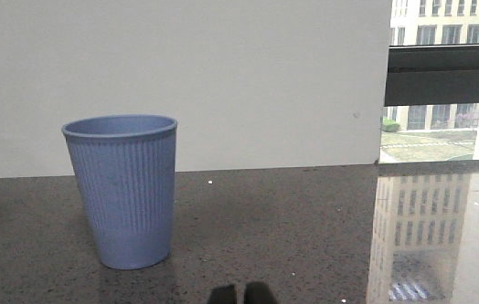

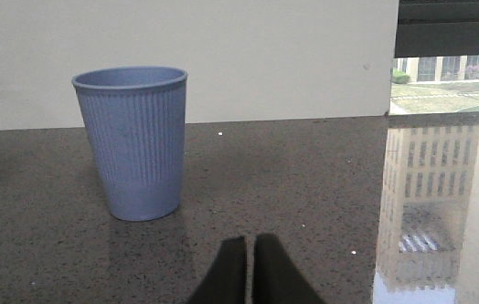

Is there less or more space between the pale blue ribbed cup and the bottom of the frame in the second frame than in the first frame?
more
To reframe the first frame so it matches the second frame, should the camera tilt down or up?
down
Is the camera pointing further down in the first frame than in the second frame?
no
